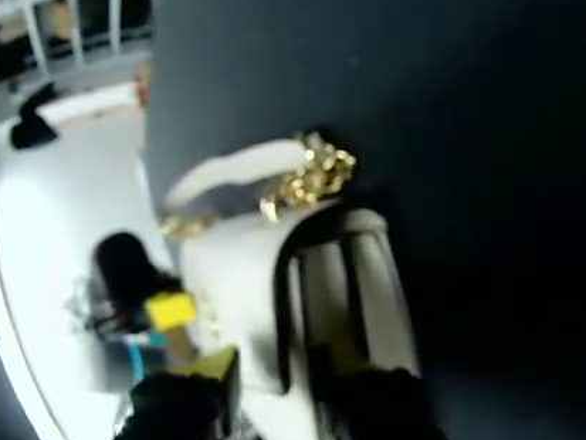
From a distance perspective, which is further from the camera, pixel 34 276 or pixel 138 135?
pixel 138 135

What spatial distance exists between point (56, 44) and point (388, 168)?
411.6 centimetres

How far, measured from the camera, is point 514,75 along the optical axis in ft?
0.172

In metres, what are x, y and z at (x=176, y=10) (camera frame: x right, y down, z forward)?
(-0.112, -0.210, 0.232)

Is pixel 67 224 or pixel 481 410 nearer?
pixel 481 410

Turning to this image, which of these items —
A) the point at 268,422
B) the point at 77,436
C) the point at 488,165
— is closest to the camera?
the point at 488,165

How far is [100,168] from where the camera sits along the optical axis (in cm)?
242.1

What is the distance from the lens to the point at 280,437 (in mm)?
114

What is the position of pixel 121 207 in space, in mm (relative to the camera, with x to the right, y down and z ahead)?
(-1574, -124, 2466)

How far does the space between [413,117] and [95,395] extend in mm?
3113

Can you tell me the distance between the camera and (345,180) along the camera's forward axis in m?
0.120

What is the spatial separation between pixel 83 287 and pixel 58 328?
2.569m

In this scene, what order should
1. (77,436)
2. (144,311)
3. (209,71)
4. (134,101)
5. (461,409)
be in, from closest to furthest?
(461,409) < (209,71) < (144,311) < (77,436) < (134,101)

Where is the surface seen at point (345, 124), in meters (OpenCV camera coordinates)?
(0.020, -0.036, 0.109)

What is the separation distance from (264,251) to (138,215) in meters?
2.832

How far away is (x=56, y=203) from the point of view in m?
2.137

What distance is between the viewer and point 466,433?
0.289ft

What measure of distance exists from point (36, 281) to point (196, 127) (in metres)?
2.831

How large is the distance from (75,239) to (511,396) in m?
2.914

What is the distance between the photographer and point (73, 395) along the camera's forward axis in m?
1.887

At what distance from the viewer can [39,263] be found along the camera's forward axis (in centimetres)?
197.5

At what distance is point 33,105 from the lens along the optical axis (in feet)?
6.604

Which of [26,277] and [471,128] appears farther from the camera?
[26,277]
